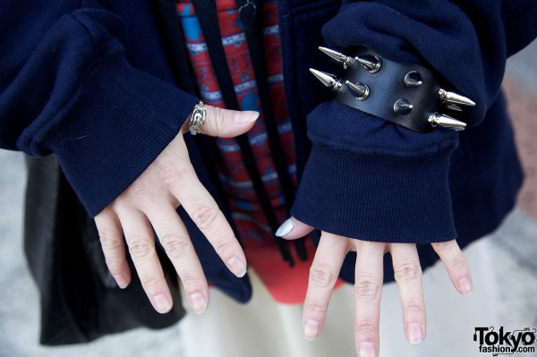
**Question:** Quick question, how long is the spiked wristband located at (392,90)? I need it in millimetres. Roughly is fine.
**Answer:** 100 mm

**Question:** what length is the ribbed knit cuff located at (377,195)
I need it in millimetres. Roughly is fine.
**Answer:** 92 mm

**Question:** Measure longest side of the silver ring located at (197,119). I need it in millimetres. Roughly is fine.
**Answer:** 22 mm

